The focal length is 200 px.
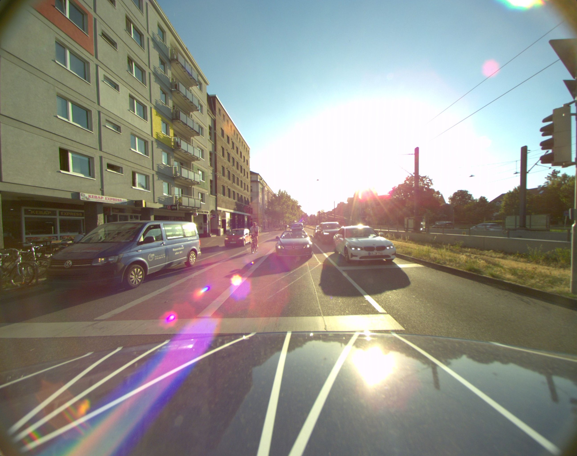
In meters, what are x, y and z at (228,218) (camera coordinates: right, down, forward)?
(-10.39, -1.96, 34.14)

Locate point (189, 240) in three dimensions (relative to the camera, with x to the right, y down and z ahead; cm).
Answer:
(-426, 43, 861)

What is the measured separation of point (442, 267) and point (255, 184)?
197 feet

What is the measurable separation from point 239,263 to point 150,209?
1233cm

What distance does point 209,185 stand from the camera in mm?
28012

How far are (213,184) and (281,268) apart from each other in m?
25.4

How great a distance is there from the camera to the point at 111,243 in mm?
6570

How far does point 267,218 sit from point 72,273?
224 ft

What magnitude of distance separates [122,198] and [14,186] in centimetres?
532

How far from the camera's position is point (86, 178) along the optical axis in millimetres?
11872

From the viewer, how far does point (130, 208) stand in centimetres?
1577

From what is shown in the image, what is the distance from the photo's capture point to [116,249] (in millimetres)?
5349

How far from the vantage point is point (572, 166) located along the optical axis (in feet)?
11.2

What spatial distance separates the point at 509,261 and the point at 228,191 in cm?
3437

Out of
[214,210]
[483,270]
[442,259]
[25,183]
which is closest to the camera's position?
[483,270]

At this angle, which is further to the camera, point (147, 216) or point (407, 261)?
point (147, 216)

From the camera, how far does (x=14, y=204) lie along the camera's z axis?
1088 cm

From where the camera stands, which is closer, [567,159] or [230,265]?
[567,159]

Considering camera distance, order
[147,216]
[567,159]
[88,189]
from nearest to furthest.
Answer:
[567,159] → [88,189] → [147,216]

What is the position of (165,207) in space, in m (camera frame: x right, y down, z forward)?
(-11.27, -2.07, 18.40)

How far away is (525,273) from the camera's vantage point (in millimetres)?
6032

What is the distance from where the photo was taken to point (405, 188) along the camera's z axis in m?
78.3

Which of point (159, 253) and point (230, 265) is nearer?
point (159, 253)
